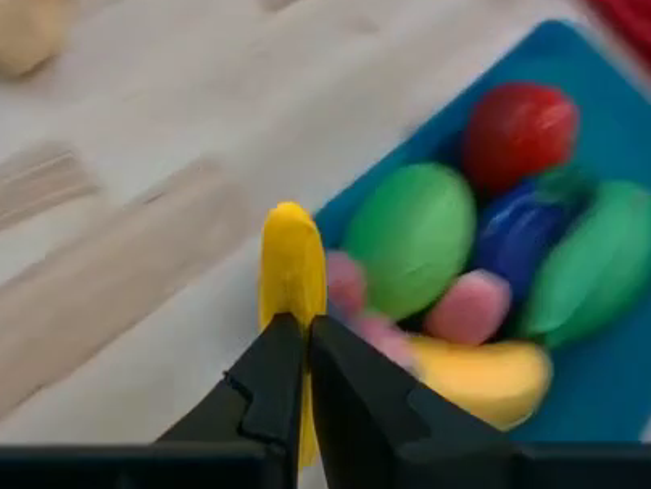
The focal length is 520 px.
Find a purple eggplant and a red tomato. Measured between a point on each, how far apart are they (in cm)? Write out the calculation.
Purple eggplant: at (529, 217), depth ~ 23.0 cm
Red tomato: at (521, 129), depth ~ 23.7 cm
Difference in the image plane ~ 4.0 cm
Depth difference = 23.7 - 23.0 = 0.7 cm
Total distance = sqrt(difference in the image plane**2 + depth difference**2) = sqrt(4.0**2 + 0.7**2) = 4.1 cm
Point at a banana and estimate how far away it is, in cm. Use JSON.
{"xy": [493, 378], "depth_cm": 20.8}
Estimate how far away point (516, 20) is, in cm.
37.1
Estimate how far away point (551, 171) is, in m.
0.237
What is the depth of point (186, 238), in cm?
25.6
